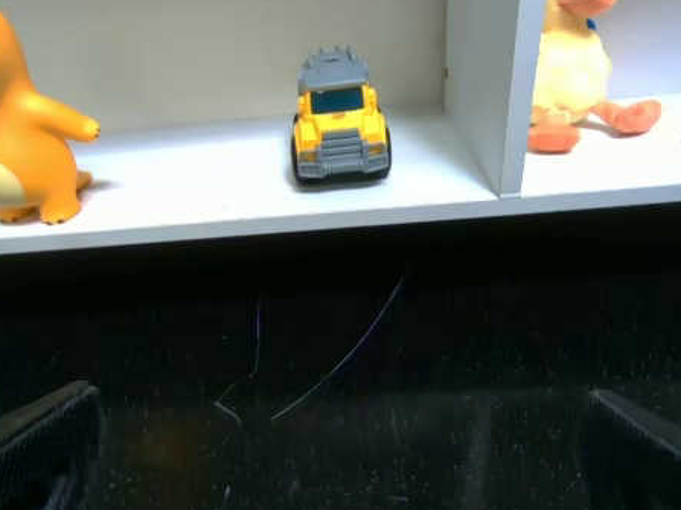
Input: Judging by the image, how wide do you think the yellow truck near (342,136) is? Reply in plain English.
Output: Edge to edge, the yellow truck near (342,136) spans 5.3 cm.
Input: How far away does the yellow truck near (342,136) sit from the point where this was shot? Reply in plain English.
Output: From where the picture was taken, the yellow truck near (342,136) is about 29.7 cm away.
